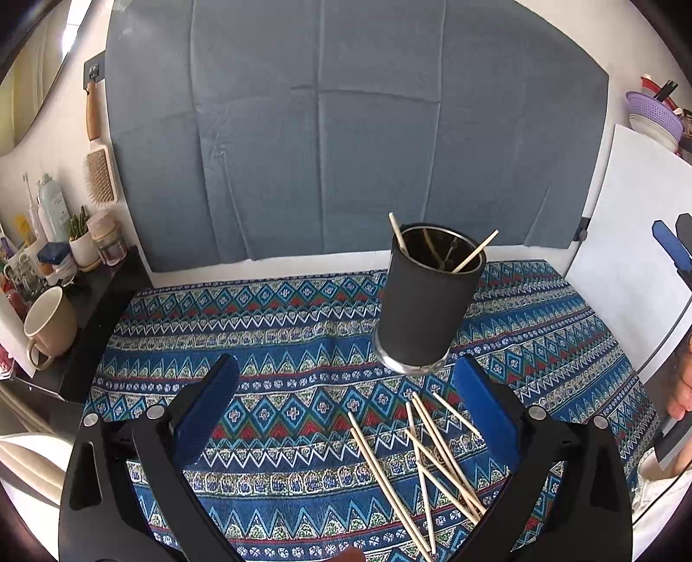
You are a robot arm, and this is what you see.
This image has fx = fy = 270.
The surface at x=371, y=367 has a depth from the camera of 344 mm.
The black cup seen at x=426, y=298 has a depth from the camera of 262 mm.
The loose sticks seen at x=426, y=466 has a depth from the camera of 235 mm.
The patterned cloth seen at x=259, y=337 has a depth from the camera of 372 mm.
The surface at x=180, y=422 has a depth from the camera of 61 mm.
